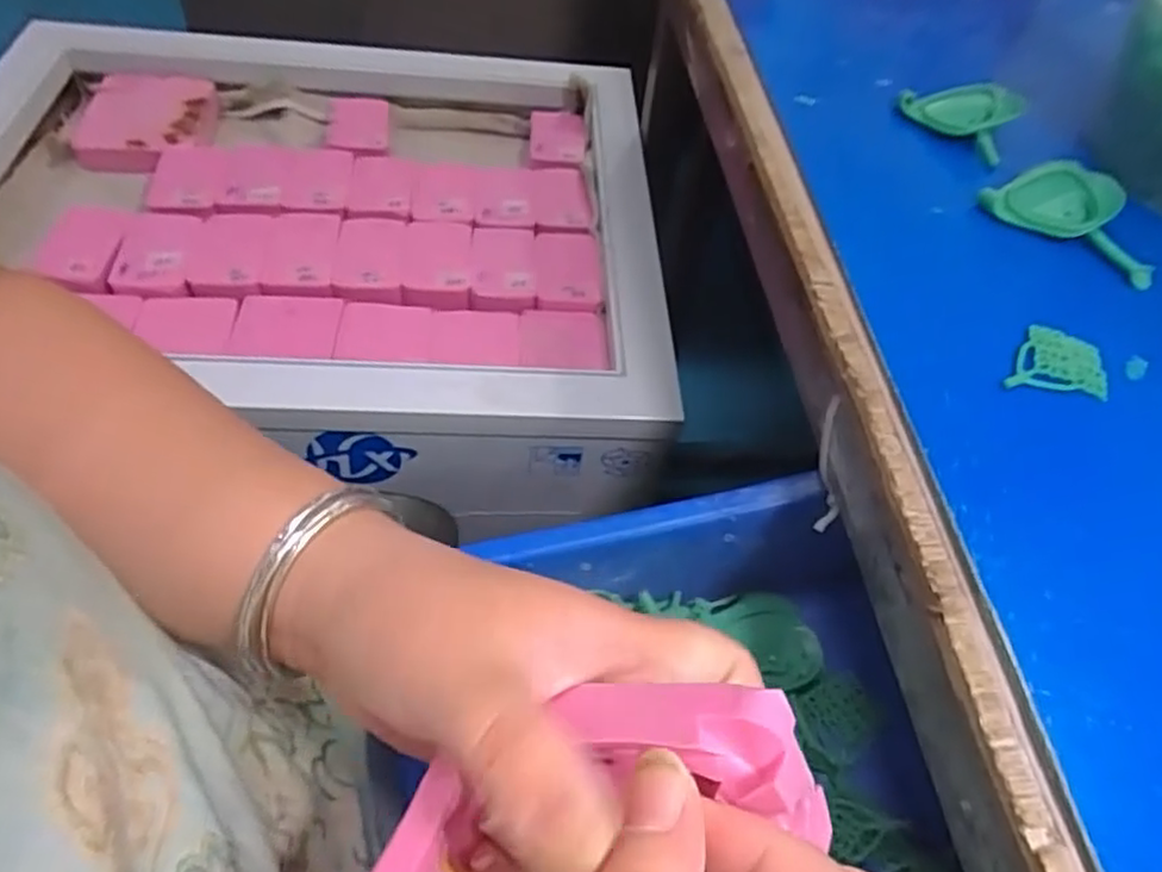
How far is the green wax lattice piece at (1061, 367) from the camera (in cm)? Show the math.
Edge pixels: (1003, 381), (1108, 395)
True size ≈ 3.9 cm
Size in the image = √((1108 - 1003)² + (395 - 381)²) = 106 px
Focal length ≈ 770 px
Depth = focal length × true size / size in the image = 770 × 3.9 / 106 = 28.3 cm
